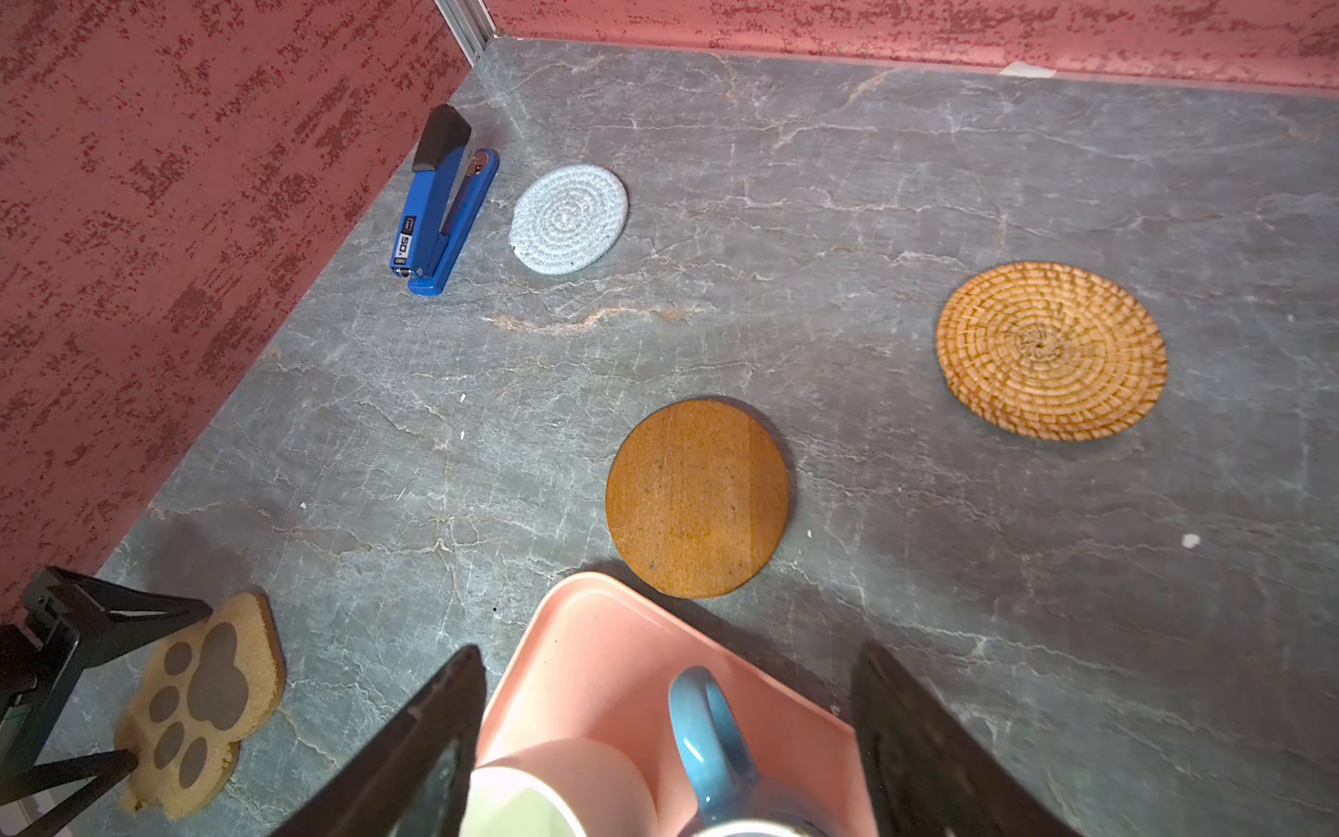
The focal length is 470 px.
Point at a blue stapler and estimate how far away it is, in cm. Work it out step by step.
Position in the image: (429, 239)
Edges: (404, 277), (469, 128)
Apparent size = √((469 − 404)² + (277 − 128)²) = 163 px
Physical size ≈ 14.2 cm
Distance from the camera = focal length × physical size / apparent size = 470 × 14.2 / 163 = 40.9 cm
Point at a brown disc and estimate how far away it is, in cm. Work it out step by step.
Position in the image: (699, 483)
Edges: (697, 400), (697, 597)
Apparent size = 597 − 400 = 197 px
Physical size ≈ 10.9 cm
Distance from the camera = focal length × physical size / apparent size = 470 × 10.9 / 197 = 26.0 cm
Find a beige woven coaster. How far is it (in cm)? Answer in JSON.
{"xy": [1053, 356], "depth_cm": 25.9}
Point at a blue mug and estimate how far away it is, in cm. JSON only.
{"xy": [746, 803], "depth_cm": 14.8}
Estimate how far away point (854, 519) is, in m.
0.259
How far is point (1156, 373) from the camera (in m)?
0.243
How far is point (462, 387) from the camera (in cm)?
36.3
